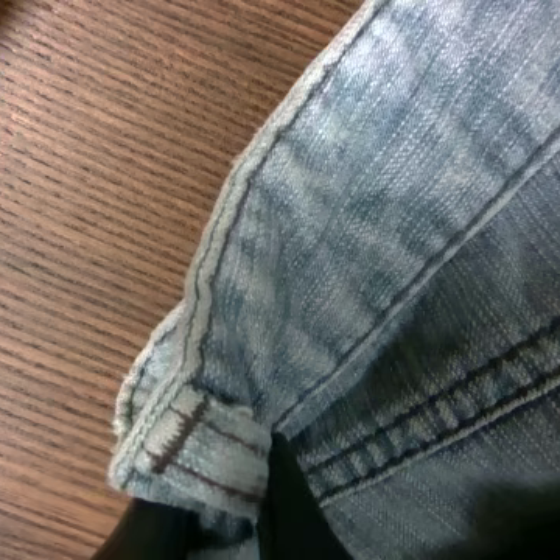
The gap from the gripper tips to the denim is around 51 mm.
